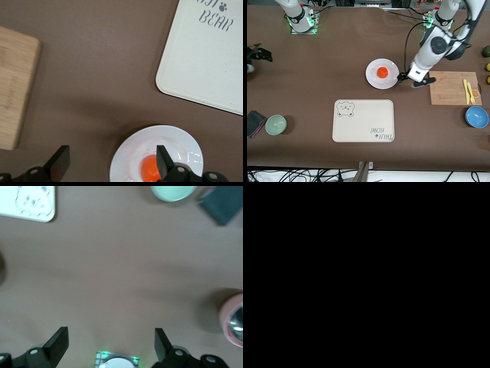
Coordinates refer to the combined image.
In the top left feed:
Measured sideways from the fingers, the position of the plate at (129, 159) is 26 mm right.
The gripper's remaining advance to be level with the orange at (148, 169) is 151 mm.
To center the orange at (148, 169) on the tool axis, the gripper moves 68 mm right and 124 mm down.
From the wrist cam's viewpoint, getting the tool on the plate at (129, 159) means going down.
